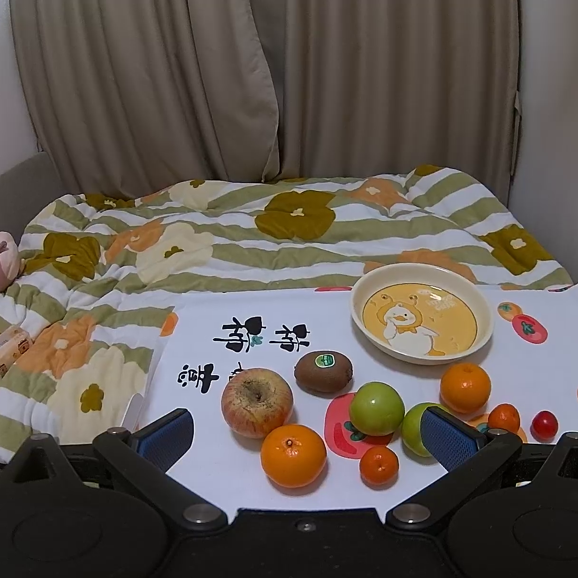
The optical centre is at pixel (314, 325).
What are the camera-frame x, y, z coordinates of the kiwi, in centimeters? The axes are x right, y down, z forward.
(1.9, 4.6, 38.8)

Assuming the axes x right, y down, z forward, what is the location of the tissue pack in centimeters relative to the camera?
(-75.6, 5.5, 65.4)

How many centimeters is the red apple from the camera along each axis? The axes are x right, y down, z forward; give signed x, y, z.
(-4.6, 6.9, 33.5)

